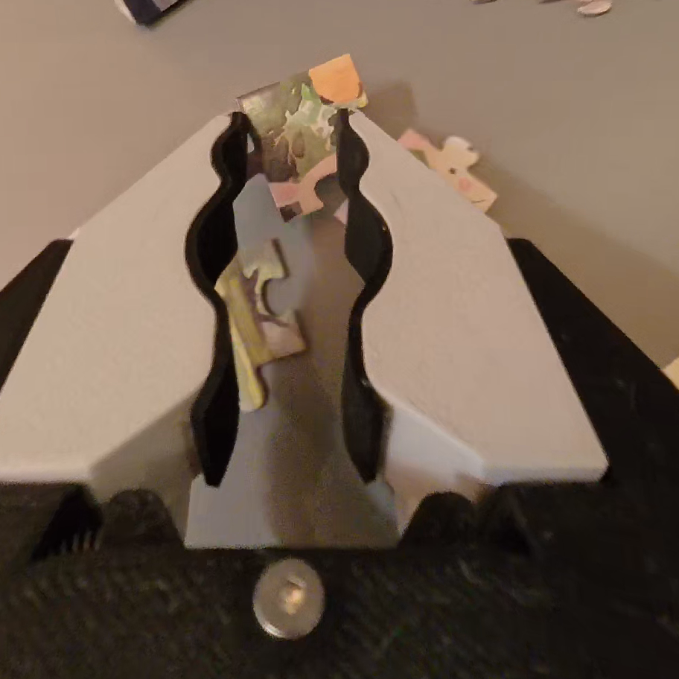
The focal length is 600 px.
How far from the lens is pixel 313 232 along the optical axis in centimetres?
16.3

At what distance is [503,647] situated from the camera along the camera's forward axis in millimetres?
56

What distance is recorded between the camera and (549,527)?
0.221ft

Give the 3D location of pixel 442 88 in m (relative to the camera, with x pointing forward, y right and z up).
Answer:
(0.167, 0.030, 0.075)

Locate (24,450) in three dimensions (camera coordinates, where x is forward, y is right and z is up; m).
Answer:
(0.068, -0.035, -0.011)

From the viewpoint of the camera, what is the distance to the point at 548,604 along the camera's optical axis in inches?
2.30

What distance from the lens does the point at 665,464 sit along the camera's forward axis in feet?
0.238

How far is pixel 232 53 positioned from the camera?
0.538 feet

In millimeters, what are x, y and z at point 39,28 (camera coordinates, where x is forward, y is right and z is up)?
(161, -93, 95)

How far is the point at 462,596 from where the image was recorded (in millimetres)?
58

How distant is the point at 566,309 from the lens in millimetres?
88

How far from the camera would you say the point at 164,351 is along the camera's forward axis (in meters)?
0.078
